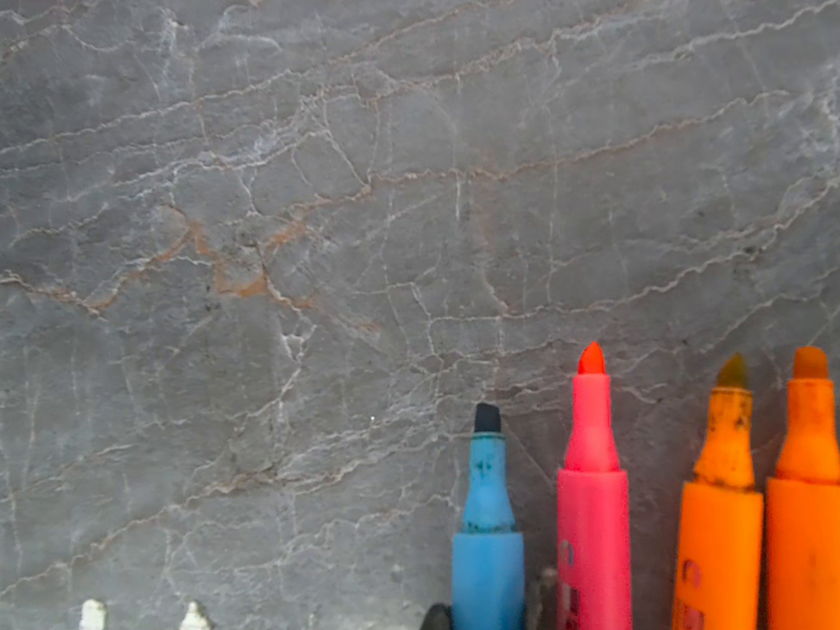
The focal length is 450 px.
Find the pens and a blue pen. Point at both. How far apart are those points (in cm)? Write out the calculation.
Pens: at (811, 577), depth ≈ 8.7 cm
Blue pen: at (489, 597), depth ≈ 8.6 cm
Difference in the image plane ≈ 6.2 cm
Depth difference = 8.7 − 8.6 = 0.1 cm
Straight-line distance = √(difference in the image plane² + depth difference²) = √(6.2² + 0.1²) = 6.2 cm
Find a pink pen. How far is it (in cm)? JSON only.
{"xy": [592, 543], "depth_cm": 9.3}
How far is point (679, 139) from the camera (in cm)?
11.1
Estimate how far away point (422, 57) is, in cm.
12.4
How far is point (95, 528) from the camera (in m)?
0.123
